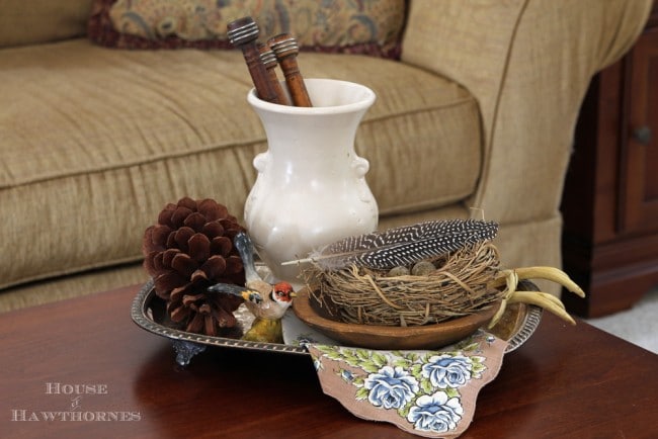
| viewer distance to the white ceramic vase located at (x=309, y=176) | 172.5 centimeters |
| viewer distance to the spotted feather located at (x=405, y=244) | 158.8 centimeters |
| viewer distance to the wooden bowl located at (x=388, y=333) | 157.0 centimeters |
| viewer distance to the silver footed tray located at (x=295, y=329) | 167.1 centimeters |
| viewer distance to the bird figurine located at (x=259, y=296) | 165.2 centimeters |
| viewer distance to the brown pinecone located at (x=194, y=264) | 167.9 centimeters |
